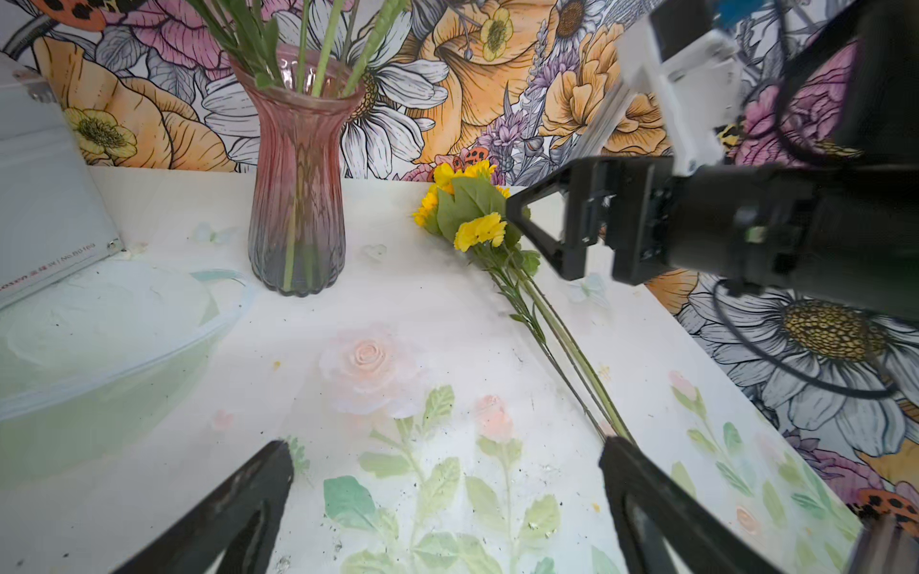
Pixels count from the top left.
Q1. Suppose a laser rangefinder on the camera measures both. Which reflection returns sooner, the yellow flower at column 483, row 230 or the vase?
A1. The vase

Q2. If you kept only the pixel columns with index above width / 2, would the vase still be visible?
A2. No

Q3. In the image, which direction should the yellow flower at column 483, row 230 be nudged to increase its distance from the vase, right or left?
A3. Right

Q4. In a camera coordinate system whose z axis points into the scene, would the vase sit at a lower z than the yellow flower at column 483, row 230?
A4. Yes

